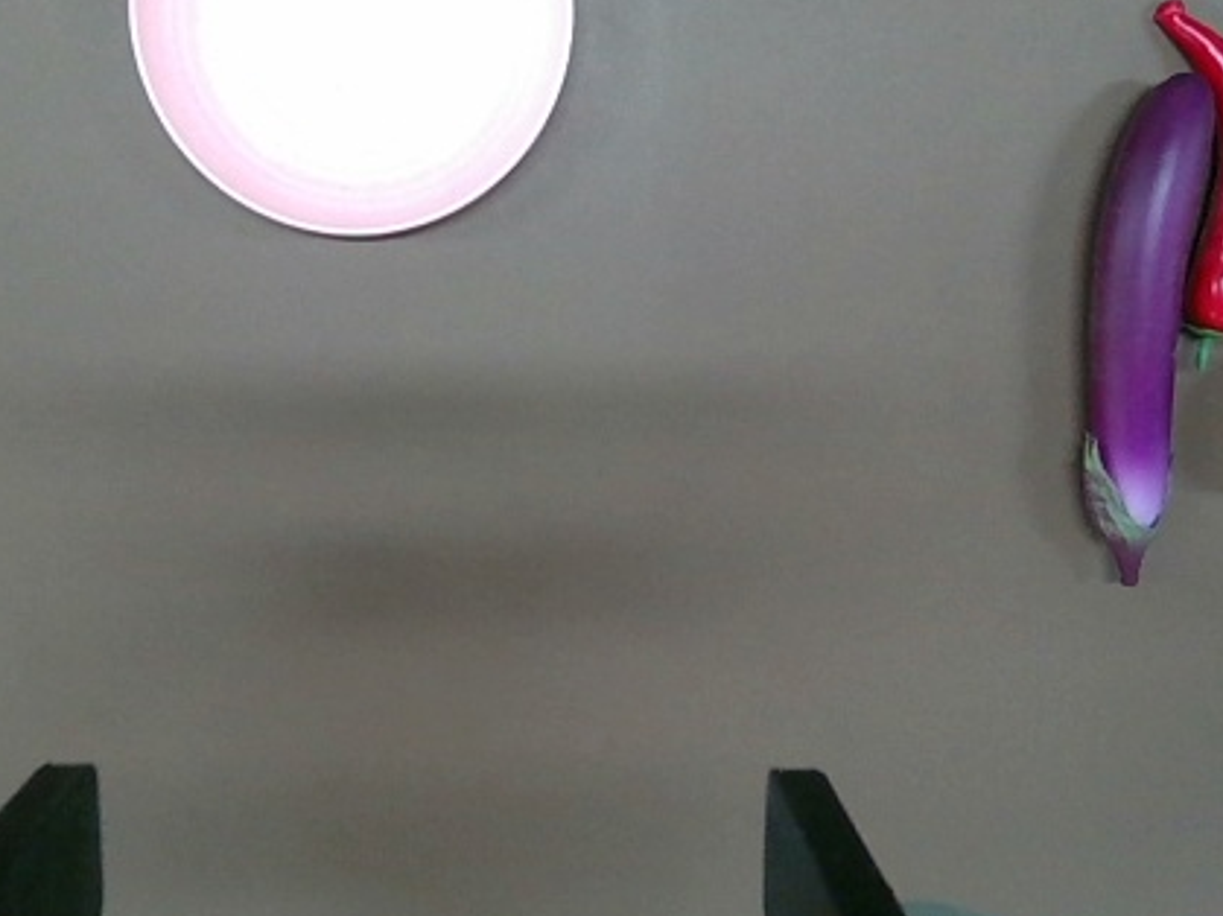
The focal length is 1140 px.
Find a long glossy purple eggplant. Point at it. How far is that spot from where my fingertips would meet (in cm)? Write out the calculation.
Where the fingertips would meet: at (437, 793), depth ≈ 16.4 cm
Long glossy purple eggplant: at (1157, 179), depth ≈ 51.9 cm
Ahead = object depth − fingertip depth = 51.9 − 16.4 = 35.5 cm
Right of the fingertips ≈ 31.0 cm
Down from the fingertips ≈ -14.8 cm
Straight-line distance = √(ahead² + right² + down²) = √(35.5² + 31.0² + (-14.8)²) = 49.4 cm
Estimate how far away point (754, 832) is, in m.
0.598
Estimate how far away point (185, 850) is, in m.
0.590
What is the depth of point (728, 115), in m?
0.539
